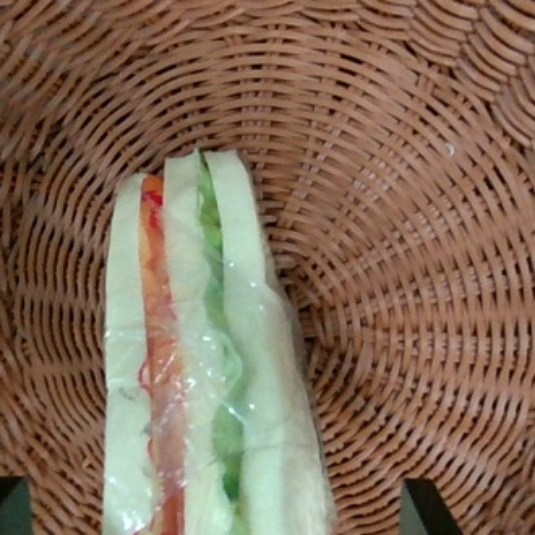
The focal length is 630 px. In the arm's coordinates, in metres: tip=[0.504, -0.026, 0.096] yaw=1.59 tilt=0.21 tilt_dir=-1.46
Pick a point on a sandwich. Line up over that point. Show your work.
Sandwich: at (206, 438)
Spot straight below the gripper: (220, 486)
Error right in the picture ≈ -0.001 m
Error up in the picture ≈ 0.016 m
Picture right, in the arm's axes = (cos(yaw), sin(yaw)) = (cos(1.59), sin(1.59)) = (-0.019, 1.000)
Picture up, in the arm's axes = (-sin(yaw), cos(yaw)) = (-1.000, -0.019)
Move = error right × picture right + error up × picture up = -0.001 × (-0.019, 1.000) + 0.016 × (-1.000, -0.019) = (-0.016, -0.001) m
New position = tip + move = (0.504, -0.026) + (-0.016, -0.001) = (0.488, -0.027) m
Distance to move = √((-0.016)² + (-0.001)²) = 0.016 m
Lined up to begin with (within 0.02 m)? 0.016 < 0.02, so yes
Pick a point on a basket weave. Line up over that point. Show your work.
Basket weave: at (506, 245)
Spot straight below the gripper: (220, 486)
Error right in the picture ≈ 0.080 m
Error up in the picture ≈ 0.054 m
Picture right, in the arm's axes = (cos(yaw), sin(yaw)) = (cos(1.59), sin(1.59)) = (-0.019, 1.000)
Picture up, in the arm's axes = (-sin(yaw), cos(yaw)) = (-1.000, -0.019)
Move = error right × picture right + error up × picture up = 0.080 × (-0.019, 1.000) + 0.054 × (-1.000, -0.019) = (-0.056, 0.079) m
New position = tip + move = (0.504, -0.026) + (-0.056, 0.079) = (0.448, 0.053) m
Distance to move = √((-0.056)² + 0.079²) = 0.097 m
Lined up to begin with (within 0.02 m)? 0.097 ≥ 0.02, so no
